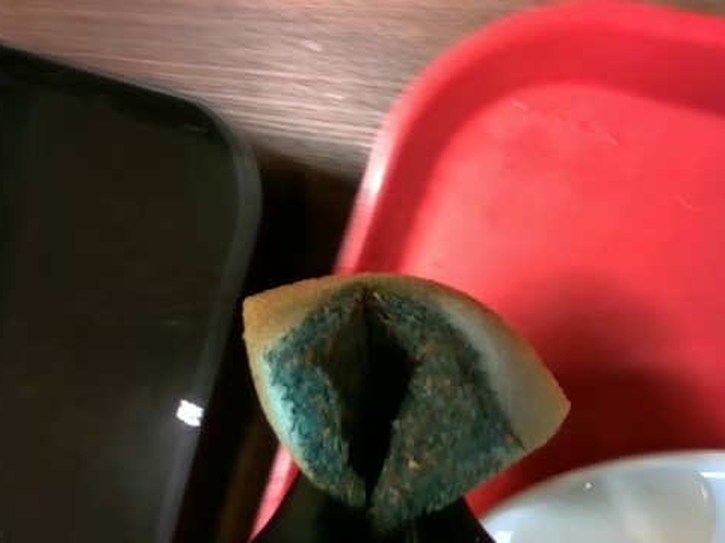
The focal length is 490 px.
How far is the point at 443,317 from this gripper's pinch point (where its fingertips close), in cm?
3.6

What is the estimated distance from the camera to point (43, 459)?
0.21 m

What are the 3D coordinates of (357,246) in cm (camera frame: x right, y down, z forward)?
(-0.1, -0.7, 13.5)

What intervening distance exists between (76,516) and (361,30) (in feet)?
0.72

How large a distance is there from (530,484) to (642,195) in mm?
84

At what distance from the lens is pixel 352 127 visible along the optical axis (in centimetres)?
15.0

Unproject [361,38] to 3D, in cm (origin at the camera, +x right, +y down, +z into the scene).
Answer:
(0.0, -7.1, 14.8)

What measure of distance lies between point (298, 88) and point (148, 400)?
12.6 centimetres

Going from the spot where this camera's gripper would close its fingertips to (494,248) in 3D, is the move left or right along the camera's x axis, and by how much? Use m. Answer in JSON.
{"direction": "right", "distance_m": 0.034}

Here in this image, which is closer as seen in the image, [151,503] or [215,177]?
[215,177]

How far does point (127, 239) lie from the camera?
0.606 feet

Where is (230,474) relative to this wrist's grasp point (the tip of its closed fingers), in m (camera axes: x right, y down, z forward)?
(-0.049, 0.038, 0.080)

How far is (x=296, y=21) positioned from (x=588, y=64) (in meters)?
0.09

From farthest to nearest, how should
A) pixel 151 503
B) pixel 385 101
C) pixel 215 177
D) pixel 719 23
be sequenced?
pixel 151 503
pixel 215 177
pixel 385 101
pixel 719 23

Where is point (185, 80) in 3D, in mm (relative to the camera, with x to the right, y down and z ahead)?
(-62, -67, 174)

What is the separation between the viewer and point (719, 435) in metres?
0.12

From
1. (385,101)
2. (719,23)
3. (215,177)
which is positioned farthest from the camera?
(215,177)

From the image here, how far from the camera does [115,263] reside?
0.19 metres

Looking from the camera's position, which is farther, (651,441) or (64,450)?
(64,450)

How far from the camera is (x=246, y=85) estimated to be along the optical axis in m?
0.16

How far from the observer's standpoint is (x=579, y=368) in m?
0.13

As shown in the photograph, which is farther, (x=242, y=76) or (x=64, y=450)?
(x=64, y=450)

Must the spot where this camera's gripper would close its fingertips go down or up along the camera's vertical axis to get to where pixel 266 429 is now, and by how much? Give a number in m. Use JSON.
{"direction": "down", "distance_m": 0.020}

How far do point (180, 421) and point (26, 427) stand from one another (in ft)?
0.28

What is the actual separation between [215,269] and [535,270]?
0.10 meters

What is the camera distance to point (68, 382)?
0.663 feet

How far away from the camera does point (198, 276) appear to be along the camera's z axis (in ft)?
0.57
